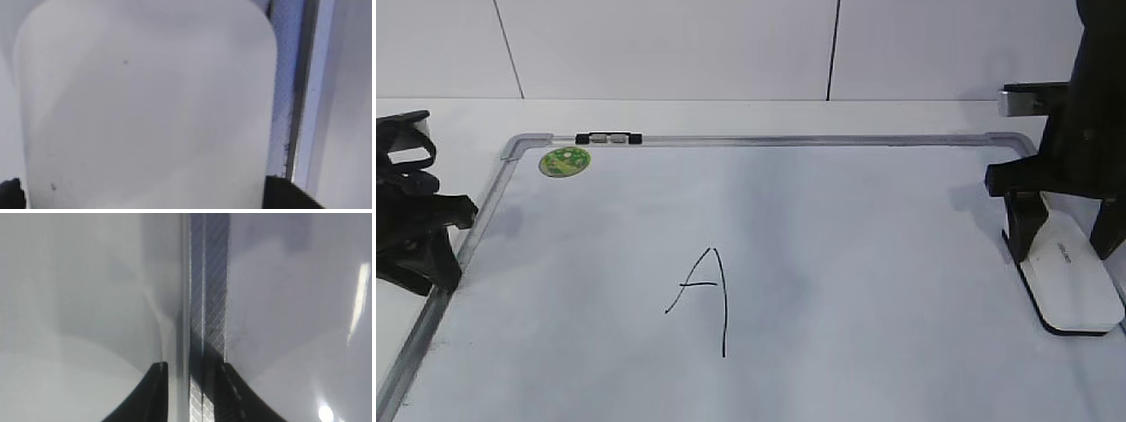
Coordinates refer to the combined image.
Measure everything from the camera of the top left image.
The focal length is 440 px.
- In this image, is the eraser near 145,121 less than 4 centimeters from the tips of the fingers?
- Yep.
